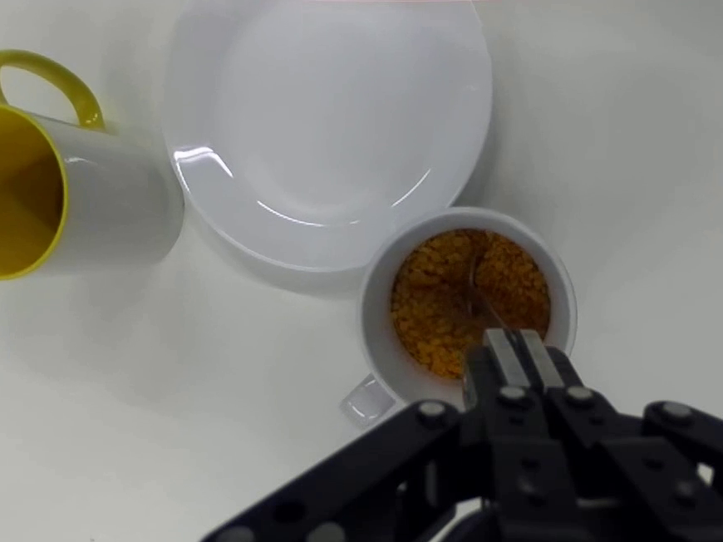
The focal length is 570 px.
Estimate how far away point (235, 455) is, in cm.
35.8
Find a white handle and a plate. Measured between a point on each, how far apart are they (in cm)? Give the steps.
White handle: at (368, 403), depth ≈ 33.8 cm
Plate: at (333, 109), depth ≈ 32.6 cm
Gap in the image plane ≈ 17.2 cm
Depth gap = 33.8 - 32.6 = 1.2 cm
Distance = sqrt(gap in the image plane^2 + depth gap^2) = sqrt(17.2^2 + 1.2^2) = 17.2 cm
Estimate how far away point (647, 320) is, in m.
0.308
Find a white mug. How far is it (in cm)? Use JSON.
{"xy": [115, 204], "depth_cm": 28.7}
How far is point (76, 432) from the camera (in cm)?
37.7
